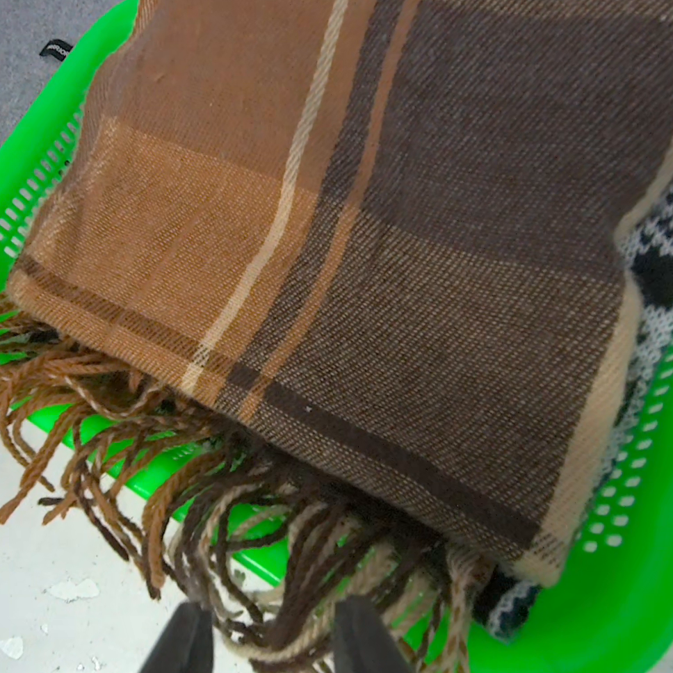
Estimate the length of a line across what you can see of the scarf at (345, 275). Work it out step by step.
Physical size ≈ 26.0 cm
Opposite edges: (68, 173), (625, 378)
Size in pixels = √((625 − 68)² + (378 − 173)²) = 594 px
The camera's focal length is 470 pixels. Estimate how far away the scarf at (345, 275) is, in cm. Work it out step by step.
Distance = focal length × physical size / size in pixels = 470 × 26.0 / 594 = 20.6 cm
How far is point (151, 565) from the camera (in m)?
0.189
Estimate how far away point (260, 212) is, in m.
0.222
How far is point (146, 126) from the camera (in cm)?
23.9
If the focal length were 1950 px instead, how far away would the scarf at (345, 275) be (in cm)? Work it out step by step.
Distance = focal length × physical size / size in pixels = 1950 × 26.0 / 594 = 85.4 cm
